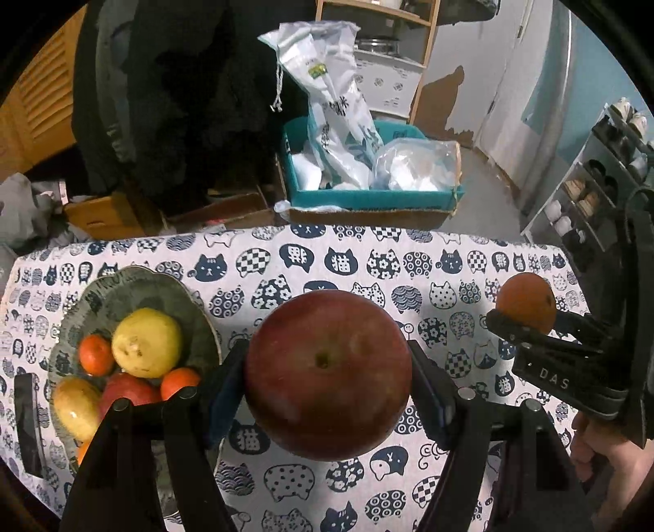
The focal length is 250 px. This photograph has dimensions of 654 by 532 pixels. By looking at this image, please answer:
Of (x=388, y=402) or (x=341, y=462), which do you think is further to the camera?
(x=341, y=462)

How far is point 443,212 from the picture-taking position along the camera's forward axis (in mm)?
468

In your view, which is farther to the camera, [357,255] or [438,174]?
[438,174]

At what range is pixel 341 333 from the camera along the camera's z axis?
0.281ft

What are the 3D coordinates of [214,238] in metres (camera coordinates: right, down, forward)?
(-0.130, -0.044, 0.273)

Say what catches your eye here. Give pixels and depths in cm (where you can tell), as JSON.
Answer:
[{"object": "desk", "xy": [408, 262], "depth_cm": 29.3}, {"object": "red apple", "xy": [327, 375], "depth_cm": 7.7}, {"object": "fruit plate", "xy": [73, 315]}]

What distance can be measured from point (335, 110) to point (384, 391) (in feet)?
1.37

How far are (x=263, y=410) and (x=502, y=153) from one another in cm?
192.4

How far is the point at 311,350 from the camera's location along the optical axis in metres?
0.08

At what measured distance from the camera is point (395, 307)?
272mm

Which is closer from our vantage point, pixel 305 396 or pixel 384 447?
pixel 305 396

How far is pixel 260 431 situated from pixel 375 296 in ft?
0.59

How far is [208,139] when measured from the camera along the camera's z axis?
0.43 m

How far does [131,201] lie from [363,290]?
0.69 m

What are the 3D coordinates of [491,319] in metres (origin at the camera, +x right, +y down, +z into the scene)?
(0.136, 0.035, 0.170)

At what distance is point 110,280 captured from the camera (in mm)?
214

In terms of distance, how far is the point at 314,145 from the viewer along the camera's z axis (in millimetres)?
419

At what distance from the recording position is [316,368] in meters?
0.08
